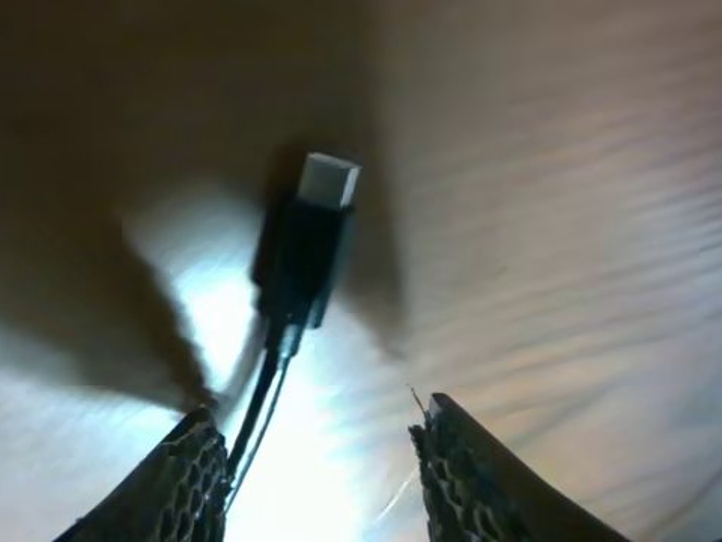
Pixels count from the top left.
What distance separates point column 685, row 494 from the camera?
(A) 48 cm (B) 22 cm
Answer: (B)
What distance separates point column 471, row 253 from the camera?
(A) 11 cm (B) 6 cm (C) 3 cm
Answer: (A)
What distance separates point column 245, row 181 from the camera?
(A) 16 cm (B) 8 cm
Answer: (B)
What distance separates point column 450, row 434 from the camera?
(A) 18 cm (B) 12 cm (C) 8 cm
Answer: (C)
